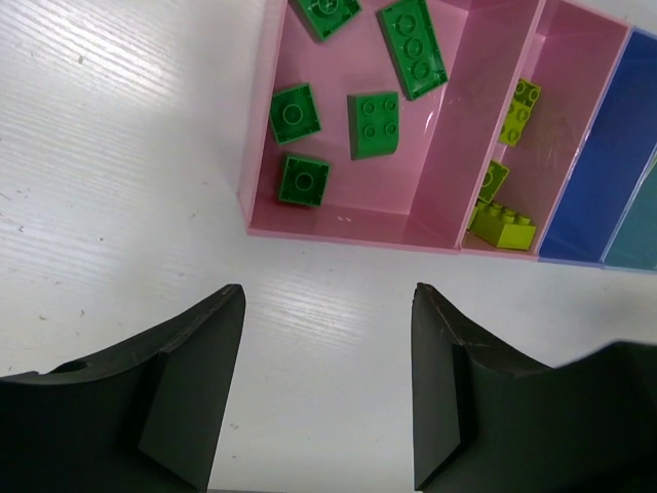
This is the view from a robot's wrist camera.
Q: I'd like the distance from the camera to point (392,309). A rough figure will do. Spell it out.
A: thirty-eight centimetres
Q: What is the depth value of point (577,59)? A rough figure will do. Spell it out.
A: twenty-nine centimetres
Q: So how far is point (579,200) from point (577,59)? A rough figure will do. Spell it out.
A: thirteen centimetres
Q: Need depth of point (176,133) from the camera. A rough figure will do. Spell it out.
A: twenty-seven centimetres
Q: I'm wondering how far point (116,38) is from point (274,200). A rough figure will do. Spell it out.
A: fourteen centimetres
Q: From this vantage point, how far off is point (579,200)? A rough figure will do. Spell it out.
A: thirty-six centimetres
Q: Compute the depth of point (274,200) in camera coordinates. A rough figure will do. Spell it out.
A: twenty-nine centimetres
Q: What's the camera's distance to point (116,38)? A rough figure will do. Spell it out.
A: twenty-four centimetres
